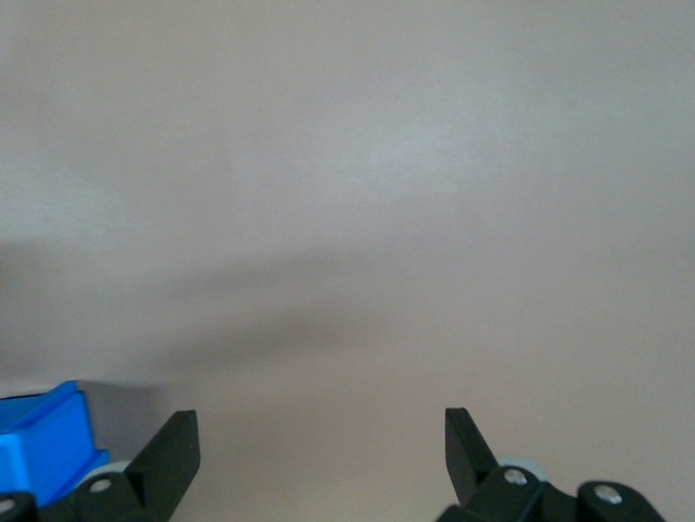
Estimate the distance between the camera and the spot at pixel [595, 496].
4 inches
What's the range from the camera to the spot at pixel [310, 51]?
22 inches
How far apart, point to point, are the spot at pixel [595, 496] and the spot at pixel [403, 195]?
21 inches
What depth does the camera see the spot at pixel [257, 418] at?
25 inches
